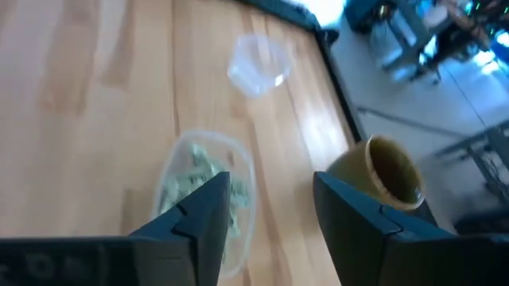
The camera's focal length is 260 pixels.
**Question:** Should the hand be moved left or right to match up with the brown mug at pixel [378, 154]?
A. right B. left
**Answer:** A

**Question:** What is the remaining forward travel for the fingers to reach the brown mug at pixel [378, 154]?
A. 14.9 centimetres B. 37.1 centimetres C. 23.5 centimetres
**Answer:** C

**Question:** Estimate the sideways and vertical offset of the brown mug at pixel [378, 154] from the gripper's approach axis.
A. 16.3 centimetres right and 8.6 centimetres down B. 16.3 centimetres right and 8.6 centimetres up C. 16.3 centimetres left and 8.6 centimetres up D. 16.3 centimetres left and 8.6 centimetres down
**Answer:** A

